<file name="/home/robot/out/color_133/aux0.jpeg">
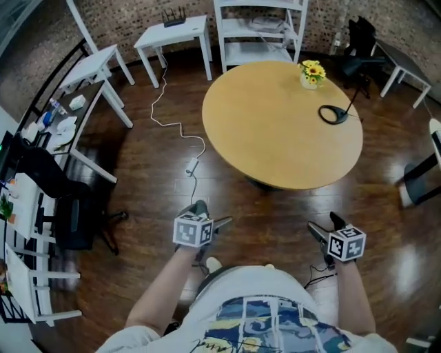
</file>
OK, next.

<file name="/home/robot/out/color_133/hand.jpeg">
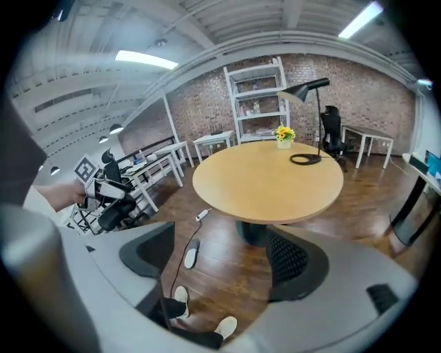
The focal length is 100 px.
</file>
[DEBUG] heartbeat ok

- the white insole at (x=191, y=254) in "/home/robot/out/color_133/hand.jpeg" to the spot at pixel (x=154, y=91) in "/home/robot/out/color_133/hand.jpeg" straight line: 5.1m
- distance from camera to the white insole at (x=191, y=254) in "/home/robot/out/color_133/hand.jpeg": 1.0m
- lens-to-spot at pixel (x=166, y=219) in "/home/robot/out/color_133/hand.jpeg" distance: 1.6m
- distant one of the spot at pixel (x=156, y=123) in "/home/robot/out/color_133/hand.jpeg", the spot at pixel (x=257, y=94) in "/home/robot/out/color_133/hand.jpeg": The spot at pixel (x=156, y=123) in "/home/robot/out/color_133/hand.jpeg"
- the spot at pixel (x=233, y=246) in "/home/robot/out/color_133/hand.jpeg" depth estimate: 1.0m
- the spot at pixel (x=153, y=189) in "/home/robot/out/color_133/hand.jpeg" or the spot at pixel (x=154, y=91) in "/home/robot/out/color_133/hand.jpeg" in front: The spot at pixel (x=153, y=189) in "/home/robot/out/color_133/hand.jpeg"
